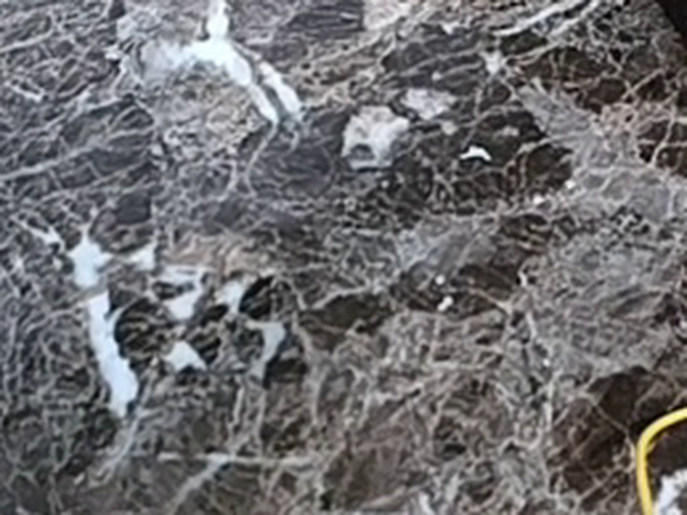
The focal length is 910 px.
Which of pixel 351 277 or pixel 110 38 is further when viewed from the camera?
pixel 110 38

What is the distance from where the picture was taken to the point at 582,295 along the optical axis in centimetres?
18.3

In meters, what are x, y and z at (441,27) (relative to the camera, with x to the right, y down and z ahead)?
(0.024, -0.054, 0.210)

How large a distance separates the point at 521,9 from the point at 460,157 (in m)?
0.046

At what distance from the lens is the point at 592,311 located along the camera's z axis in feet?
0.597

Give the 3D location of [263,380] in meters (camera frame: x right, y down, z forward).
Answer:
(-0.015, 0.024, 0.174)

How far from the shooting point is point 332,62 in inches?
8.06

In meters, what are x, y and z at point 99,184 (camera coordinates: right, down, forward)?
(-0.052, -0.016, 0.190)

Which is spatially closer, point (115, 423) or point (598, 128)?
point (115, 423)

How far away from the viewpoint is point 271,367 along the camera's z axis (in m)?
0.175

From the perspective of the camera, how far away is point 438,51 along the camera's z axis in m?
0.207

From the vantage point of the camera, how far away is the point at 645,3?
0.708 feet

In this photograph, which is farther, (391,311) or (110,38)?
(110,38)

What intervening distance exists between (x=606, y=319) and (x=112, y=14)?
0.433 ft

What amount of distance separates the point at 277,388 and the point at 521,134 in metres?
0.078

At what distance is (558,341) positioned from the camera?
179 mm

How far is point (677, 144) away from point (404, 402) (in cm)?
8.8

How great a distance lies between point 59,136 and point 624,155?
0.412 feet

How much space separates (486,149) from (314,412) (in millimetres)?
69

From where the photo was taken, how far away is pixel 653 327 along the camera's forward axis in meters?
0.181

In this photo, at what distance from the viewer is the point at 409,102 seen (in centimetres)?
20.1
